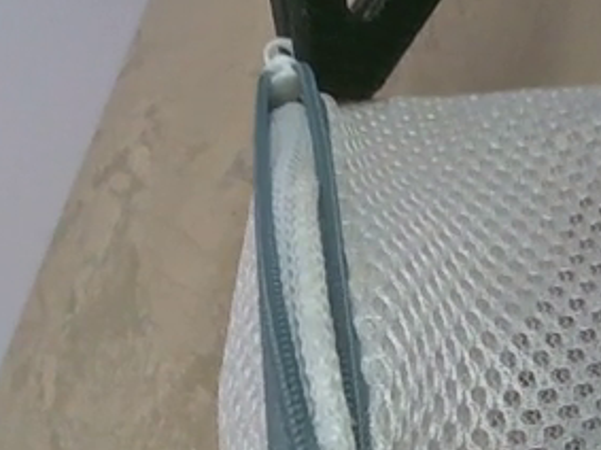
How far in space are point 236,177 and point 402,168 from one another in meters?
0.354

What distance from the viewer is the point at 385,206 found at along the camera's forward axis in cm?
17.2

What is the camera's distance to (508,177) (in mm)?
187

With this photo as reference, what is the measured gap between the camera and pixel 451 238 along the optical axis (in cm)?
17.3

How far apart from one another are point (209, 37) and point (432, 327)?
1.778ft

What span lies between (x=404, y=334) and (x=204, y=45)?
1.778 ft

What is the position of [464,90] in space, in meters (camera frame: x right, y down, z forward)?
(0.081, -0.066, 0.418)

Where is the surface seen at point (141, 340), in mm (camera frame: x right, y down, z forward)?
(-98, 72, 512)

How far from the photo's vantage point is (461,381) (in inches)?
6.19

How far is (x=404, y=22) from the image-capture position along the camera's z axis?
167mm

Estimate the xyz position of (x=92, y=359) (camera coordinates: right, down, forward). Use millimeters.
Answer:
(-136, 89, 543)

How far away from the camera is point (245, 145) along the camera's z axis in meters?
0.542

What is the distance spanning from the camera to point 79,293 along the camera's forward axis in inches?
23.74

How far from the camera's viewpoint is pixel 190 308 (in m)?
0.491

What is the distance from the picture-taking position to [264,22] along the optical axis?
2.005ft

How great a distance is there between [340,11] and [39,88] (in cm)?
59.5

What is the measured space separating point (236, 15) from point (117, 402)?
31.3cm
